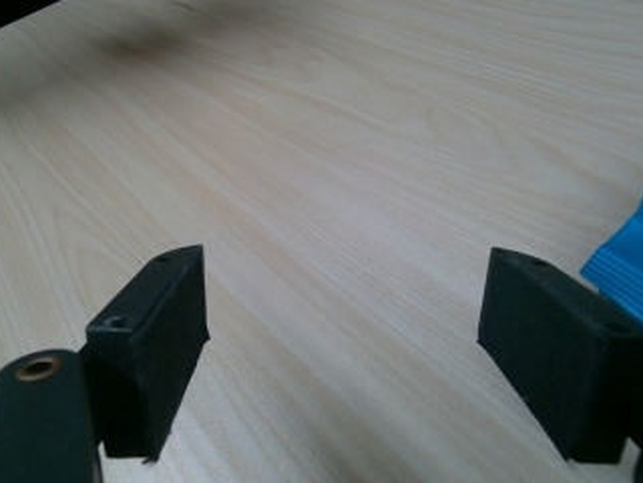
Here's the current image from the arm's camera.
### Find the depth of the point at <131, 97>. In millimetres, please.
About 301 millimetres

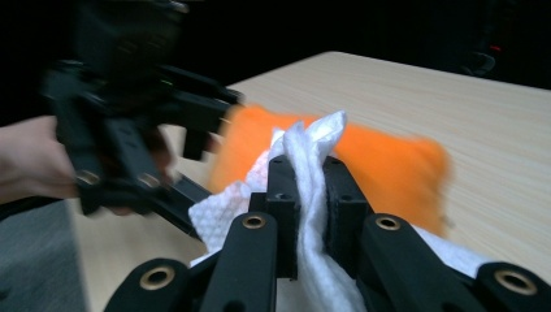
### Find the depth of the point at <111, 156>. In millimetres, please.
About 141 millimetres

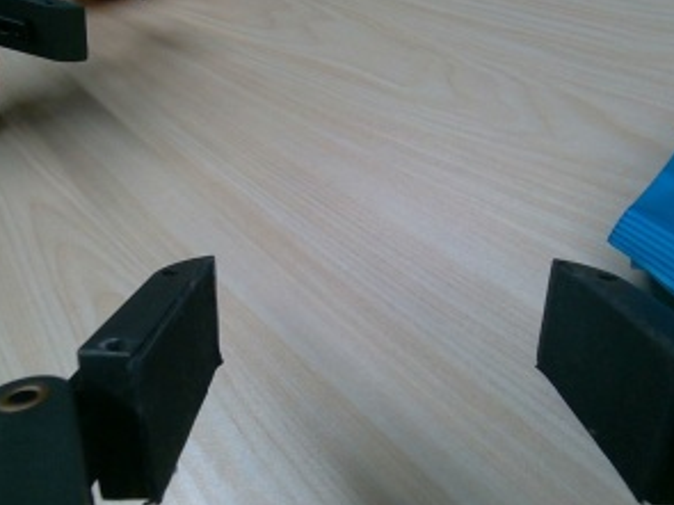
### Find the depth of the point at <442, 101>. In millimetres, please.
About 218 millimetres

